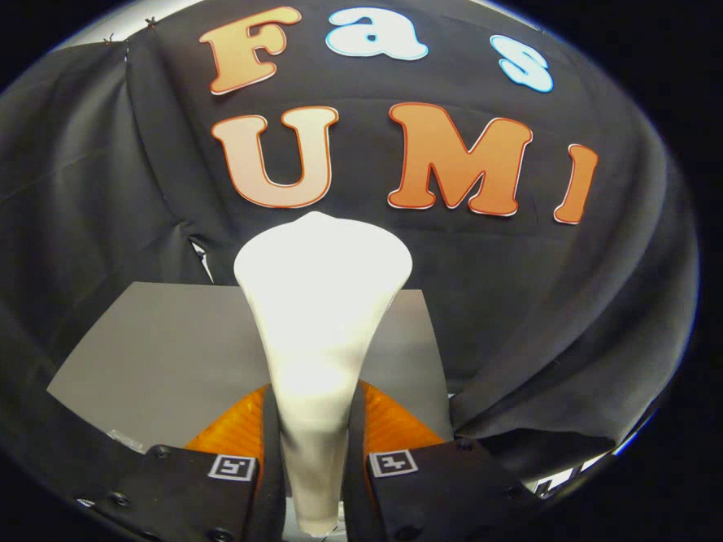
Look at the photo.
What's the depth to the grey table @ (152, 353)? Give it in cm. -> Roughly 28.0 cm.
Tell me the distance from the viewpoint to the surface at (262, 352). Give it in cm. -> Roughly 30.9 cm.
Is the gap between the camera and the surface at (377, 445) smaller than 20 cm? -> Yes.
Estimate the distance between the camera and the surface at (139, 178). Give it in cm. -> Roughly 59.4 cm.
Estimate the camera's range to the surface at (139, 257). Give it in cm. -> Roughly 67.5 cm.
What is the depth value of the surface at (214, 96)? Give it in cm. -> Roughly 52.5 cm.
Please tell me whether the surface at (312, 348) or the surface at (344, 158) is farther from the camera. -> The surface at (344, 158).
